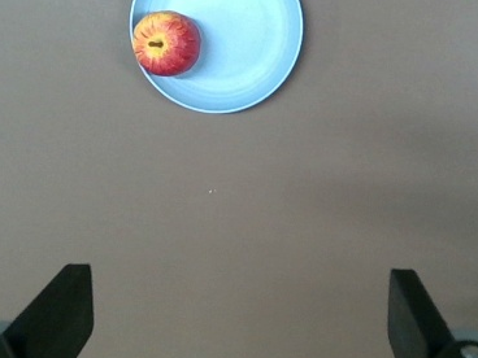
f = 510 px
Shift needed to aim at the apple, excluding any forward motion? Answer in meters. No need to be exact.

Left: 0.11 m, up: 0.11 m.

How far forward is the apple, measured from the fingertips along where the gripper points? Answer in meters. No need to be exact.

0.39 m.

